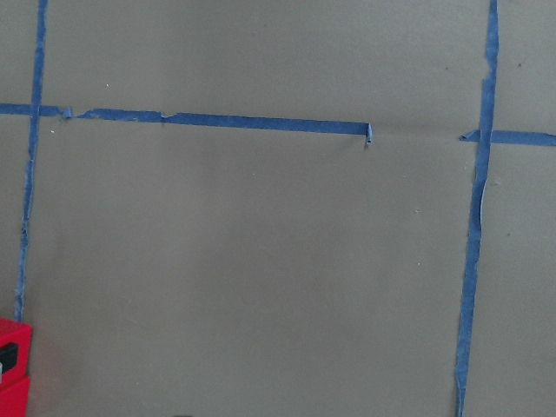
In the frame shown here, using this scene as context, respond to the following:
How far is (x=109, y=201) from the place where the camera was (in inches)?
14.37

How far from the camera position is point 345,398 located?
335 millimetres

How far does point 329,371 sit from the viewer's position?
0.337m

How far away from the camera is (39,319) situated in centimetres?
37.4

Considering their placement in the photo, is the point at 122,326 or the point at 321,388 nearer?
the point at 321,388

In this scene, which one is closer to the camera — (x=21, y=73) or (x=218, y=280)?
(x=218, y=280)

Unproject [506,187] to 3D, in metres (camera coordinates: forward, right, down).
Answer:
(0.318, 0.180, -0.016)

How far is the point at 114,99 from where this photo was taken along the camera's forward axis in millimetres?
365

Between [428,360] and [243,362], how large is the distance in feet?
0.504

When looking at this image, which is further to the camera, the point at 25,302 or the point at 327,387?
the point at 25,302

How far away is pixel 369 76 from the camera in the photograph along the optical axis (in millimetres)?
333

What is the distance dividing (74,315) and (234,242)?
16.6 cm

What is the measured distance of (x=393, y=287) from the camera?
330mm

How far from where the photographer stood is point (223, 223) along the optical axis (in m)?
0.350

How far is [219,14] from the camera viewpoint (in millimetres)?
352

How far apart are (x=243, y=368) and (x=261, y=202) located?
144 mm

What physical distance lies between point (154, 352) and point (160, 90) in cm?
23.4

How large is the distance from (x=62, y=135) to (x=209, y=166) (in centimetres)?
14.5

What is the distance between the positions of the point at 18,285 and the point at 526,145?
0.461 metres

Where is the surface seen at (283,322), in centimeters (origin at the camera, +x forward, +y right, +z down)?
(34.2, 0.4, 9.8)

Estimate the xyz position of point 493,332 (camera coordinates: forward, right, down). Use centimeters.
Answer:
(31.9, 17.0, 10.0)
